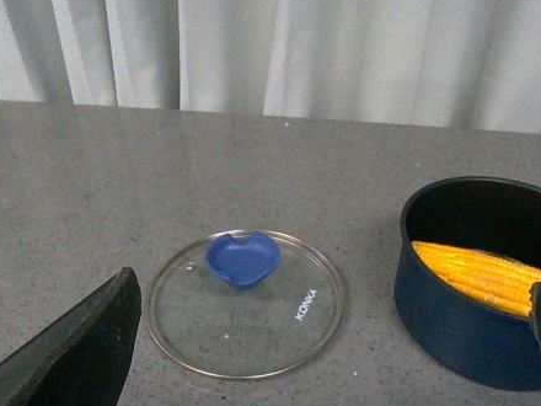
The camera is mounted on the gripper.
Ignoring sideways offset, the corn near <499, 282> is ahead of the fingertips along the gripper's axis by 199 mm.
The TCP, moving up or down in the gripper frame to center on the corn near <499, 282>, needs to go 172 mm down.
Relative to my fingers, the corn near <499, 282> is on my right.
